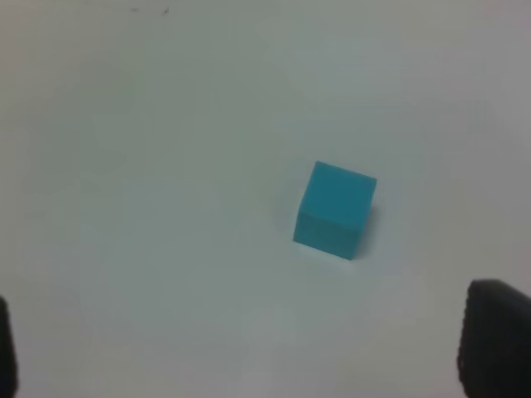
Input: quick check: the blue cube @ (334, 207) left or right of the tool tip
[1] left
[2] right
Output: 2
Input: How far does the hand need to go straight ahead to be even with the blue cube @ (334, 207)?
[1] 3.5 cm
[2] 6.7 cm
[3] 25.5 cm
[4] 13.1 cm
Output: 3
